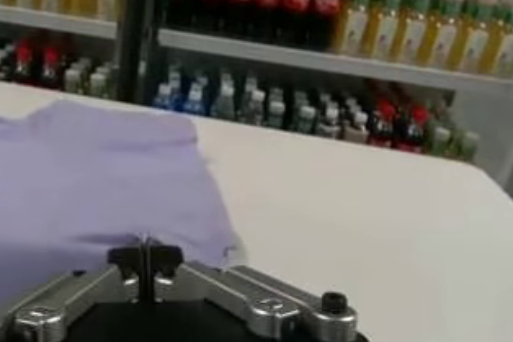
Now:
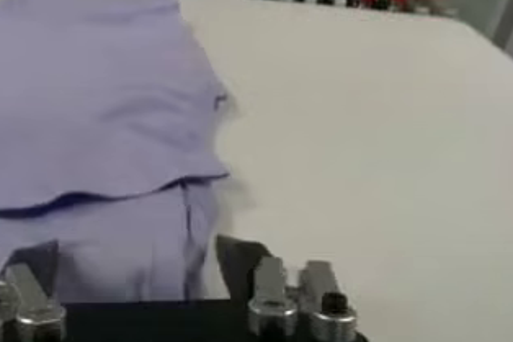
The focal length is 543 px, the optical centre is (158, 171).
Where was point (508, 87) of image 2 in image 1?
out of view
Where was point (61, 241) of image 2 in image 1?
out of view
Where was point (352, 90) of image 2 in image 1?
[360, 240]
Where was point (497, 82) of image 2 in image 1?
[510, 239]
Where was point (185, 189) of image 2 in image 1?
out of view
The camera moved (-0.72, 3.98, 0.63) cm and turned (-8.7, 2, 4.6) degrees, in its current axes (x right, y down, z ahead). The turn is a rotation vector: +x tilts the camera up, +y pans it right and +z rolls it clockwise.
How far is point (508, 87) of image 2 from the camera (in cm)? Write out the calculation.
Match in image 1: out of view, so can't triangulate
Estimated depth ≈ 45.2 cm
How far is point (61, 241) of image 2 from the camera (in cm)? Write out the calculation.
Match in image 1: out of view, so can't triangulate
Estimated depth ≈ 25.2 cm
